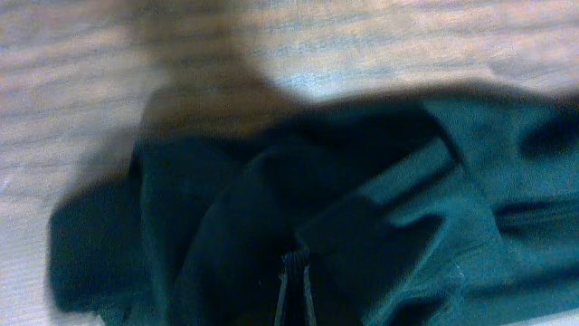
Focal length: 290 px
* **the surface at (61, 96)–the surface at (425, 129) distance:** 0.174 meters
* **the surface at (155, 153)–the surface at (286, 58) distance:** 0.077 meters
* **the surface at (160, 191)–the surface at (61, 183) distance:** 0.058 meters
* **camera depth of the surface at (61, 183):** 0.148 meters
* **the surface at (160, 191) depth (from camera):** 0.136 meters
* **sensor-to-surface at (425, 129) distance:** 0.150 meters
* **distance from camera to the surface at (199, 86):** 0.135 meters
* **distance camera to the surface at (155, 153):** 0.142 meters
